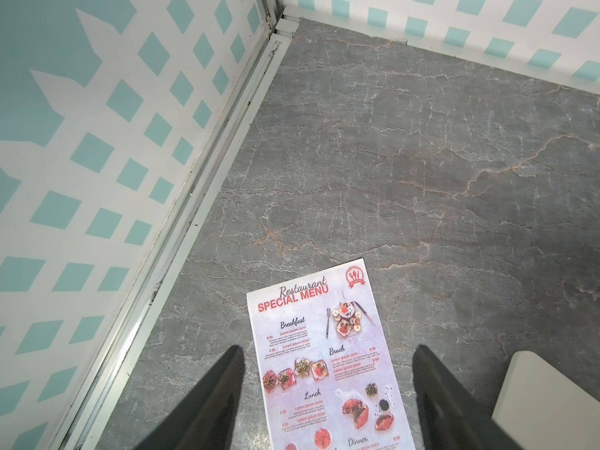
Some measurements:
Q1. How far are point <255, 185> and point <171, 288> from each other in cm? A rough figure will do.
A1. 15 cm

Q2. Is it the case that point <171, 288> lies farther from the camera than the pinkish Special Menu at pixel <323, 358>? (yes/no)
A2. Yes

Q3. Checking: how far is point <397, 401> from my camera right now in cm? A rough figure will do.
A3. 25 cm

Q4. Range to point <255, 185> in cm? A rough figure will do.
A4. 33 cm

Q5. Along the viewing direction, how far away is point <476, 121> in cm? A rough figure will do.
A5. 30 cm

